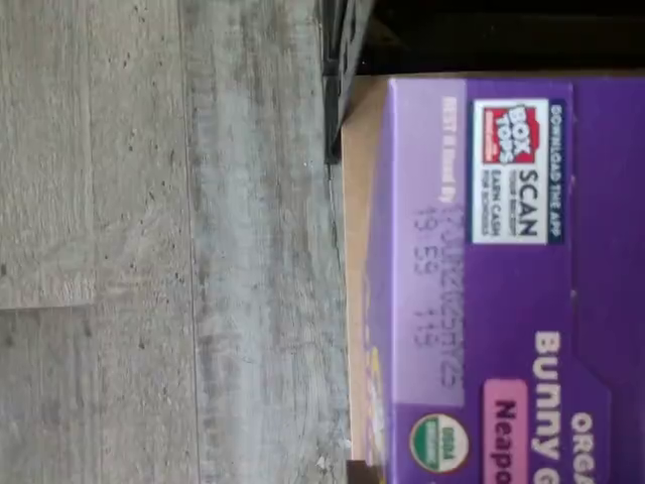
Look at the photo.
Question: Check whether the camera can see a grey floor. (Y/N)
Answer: Y

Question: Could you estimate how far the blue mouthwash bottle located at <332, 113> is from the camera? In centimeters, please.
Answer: blue mouthwash bottle not found

